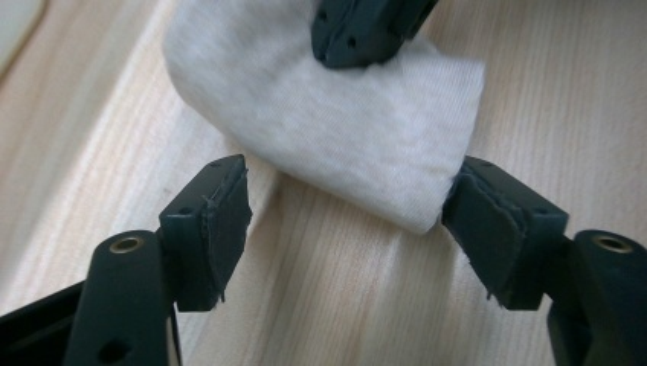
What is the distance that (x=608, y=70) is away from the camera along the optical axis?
0.121 m

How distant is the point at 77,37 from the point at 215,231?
0.118 meters

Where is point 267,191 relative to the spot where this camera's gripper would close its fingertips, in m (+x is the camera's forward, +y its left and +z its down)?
(0.002, 0.029, 0.001)

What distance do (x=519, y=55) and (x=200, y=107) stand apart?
115 millimetres

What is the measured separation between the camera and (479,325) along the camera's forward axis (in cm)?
10.1

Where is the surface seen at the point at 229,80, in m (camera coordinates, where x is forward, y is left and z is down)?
(0.085, 0.024, -0.027)

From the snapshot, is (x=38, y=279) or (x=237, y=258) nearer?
(x=237, y=258)

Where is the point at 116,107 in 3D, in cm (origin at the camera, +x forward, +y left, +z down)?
(12.3, 7.7, -2.8)

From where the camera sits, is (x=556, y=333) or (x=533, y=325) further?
(x=533, y=325)

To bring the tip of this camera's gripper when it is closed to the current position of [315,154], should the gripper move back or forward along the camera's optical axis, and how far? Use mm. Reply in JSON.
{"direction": "back", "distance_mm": 24}

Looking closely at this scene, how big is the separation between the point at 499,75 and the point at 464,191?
0.065 meters

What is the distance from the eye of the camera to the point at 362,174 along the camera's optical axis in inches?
3.48

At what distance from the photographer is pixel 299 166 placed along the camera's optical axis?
89 mm

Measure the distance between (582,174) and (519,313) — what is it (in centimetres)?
5.2

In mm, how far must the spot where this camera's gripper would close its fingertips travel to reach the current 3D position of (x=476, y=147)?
46

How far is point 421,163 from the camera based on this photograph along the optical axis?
8.6 cm

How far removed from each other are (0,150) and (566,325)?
0.177 meters

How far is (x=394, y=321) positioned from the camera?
10.2 cm

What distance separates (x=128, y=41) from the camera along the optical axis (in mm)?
130

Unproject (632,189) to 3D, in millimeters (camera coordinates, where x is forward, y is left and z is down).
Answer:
(110, -103, 2)

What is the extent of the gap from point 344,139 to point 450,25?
76 millimetres

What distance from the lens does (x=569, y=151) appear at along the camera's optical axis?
11.4 centimetres

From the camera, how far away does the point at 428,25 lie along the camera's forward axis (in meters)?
0.128

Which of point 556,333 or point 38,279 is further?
point 38,279

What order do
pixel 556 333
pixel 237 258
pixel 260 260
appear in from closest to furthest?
pixel 556 333, pixel 237 258, pixel 260 260

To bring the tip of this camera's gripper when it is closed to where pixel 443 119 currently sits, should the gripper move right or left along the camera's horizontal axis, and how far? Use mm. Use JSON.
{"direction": "right", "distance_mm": 23}

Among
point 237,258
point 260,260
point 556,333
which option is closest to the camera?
point 556,333
